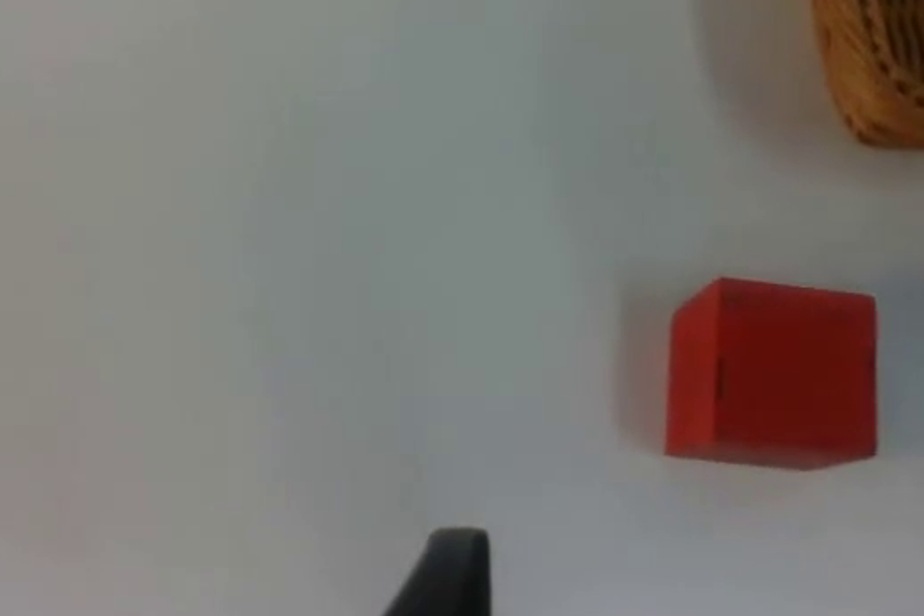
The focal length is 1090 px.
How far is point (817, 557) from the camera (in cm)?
35.5
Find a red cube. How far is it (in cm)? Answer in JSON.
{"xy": [773, 372], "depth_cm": 31.4}
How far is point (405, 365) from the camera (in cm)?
34.8
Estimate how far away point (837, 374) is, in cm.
31.6
